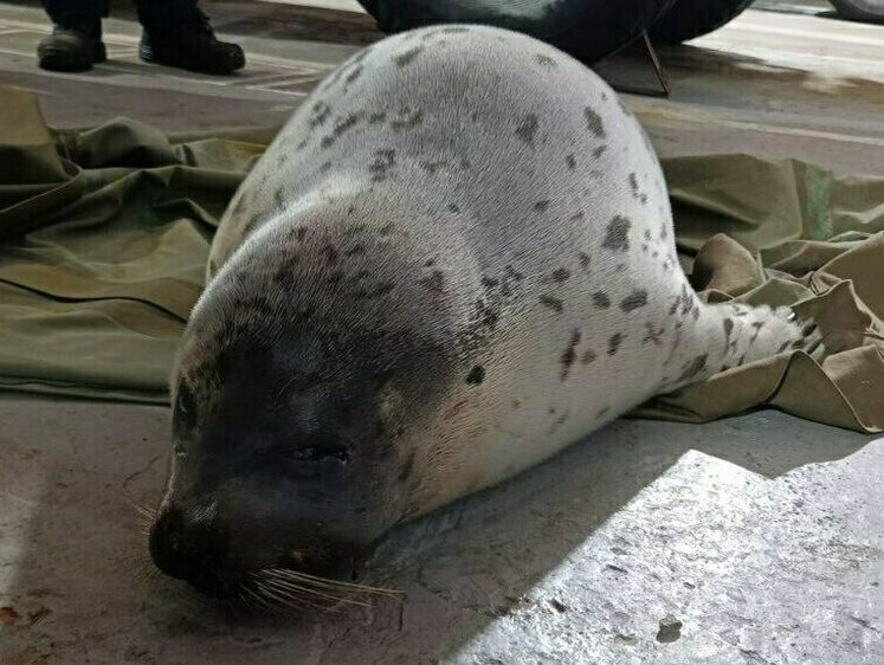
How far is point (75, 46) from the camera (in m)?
4.184
